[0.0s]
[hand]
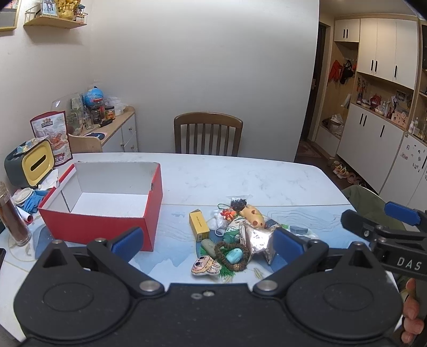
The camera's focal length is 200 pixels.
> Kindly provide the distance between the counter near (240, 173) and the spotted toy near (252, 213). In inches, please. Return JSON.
{"result_in": 10.0}
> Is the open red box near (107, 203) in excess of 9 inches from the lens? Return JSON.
{"result": true}
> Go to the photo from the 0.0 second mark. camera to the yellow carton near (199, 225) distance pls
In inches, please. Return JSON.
{"result_in": 17.5}
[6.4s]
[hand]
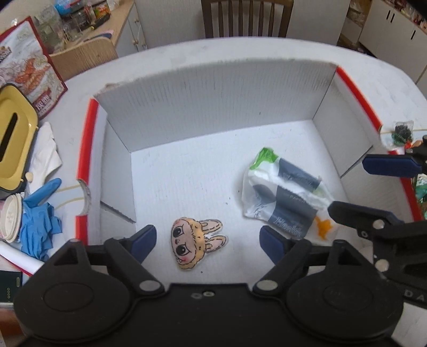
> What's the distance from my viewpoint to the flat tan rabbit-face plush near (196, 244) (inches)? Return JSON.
{"result_in": 6.9}
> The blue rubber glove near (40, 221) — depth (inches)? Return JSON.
{"result_in": 7.5}
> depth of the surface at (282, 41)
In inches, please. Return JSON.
{"result_in": 14.3}
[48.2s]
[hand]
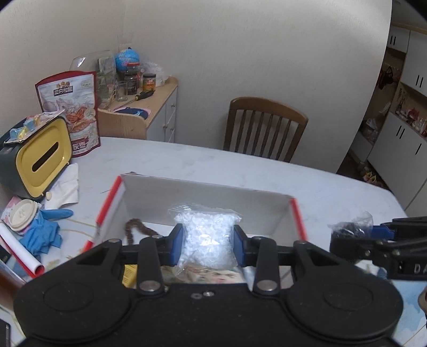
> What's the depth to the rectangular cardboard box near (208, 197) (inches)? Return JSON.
{"result_in": 12.1}
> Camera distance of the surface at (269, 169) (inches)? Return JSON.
{"result_in": 21.0}
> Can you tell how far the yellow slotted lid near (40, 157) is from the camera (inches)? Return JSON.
{"result_in": 12.0}
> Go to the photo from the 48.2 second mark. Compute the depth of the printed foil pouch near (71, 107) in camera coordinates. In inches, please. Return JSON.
{"result_in": 14.8}
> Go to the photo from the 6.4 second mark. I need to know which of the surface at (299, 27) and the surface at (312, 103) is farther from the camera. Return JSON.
{"result": "surface at (299, 27)"}
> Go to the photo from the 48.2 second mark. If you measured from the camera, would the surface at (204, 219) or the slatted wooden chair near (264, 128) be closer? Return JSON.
{"result": "surface at (204, 219)"}
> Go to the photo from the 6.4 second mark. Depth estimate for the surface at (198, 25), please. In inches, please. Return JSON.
{"result_in": 31.8}
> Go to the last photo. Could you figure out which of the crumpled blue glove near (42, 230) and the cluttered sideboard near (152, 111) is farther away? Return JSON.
{"result": "cluttered sideboard"}
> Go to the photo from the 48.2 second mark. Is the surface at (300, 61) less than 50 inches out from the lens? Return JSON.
{"result": true}
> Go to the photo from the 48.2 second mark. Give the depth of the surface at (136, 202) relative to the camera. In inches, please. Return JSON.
{"result_in": 12.4}
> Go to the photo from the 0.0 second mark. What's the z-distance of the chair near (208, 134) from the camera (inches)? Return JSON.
{"result_in": 52.9}
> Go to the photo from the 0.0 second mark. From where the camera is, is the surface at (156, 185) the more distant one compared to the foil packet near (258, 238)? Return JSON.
{"result": true}
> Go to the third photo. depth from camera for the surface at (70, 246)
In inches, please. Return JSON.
{"result_in": 10.9}
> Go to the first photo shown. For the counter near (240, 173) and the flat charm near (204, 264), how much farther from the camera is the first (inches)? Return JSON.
{"result_in": 13.4}
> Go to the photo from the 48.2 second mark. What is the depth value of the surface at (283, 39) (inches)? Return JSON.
{"result_in": 32.0}
